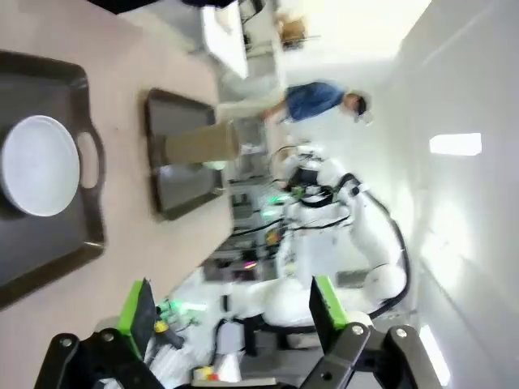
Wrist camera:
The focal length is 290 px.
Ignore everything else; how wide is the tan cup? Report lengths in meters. 0.077 metres.
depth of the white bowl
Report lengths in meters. 0.291 metres.
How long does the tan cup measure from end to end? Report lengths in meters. 0.170 metres.
